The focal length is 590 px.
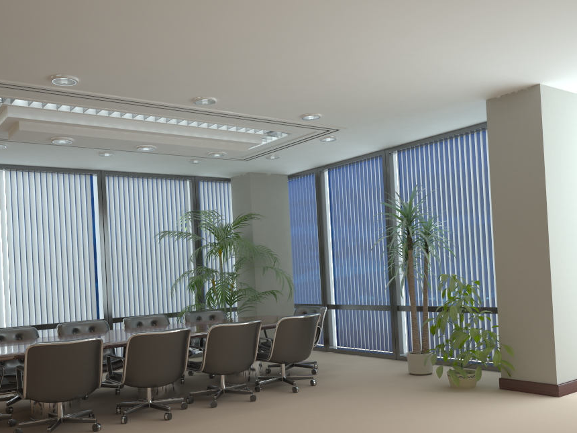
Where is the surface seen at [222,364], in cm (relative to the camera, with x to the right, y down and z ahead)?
(-67, 151, 592)

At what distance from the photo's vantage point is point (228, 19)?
407 centimetres

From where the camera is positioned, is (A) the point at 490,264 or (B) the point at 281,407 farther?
(A) the point at 490,264

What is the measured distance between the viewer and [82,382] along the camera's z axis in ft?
16.6

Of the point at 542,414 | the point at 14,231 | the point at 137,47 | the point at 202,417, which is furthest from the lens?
the point at 14,231

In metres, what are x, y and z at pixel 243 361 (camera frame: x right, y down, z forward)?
(-0.46, 1.51, 6.06)

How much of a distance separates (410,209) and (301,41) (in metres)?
3.12

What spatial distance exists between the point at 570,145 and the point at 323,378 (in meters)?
3.80

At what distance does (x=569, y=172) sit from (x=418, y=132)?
210cm

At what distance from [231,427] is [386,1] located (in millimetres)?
3601

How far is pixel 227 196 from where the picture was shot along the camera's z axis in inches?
417

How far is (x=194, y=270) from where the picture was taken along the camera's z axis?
29.5 feet

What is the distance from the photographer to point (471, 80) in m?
5.71

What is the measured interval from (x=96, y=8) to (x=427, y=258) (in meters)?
4.43

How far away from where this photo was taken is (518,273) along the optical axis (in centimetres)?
602

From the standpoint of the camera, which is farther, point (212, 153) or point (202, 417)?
point (212, 153)

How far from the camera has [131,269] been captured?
30.5 ft

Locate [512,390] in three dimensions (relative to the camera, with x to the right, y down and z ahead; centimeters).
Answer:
(230, 179, 601)

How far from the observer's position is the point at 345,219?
9.53 m

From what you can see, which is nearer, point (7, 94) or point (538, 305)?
point (7, 94)

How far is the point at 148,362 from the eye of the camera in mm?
5401

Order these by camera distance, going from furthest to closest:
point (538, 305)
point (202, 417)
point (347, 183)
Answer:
point (347, 183), point (538, 305), point (202, 417)

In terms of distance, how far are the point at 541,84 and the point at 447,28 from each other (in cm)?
199
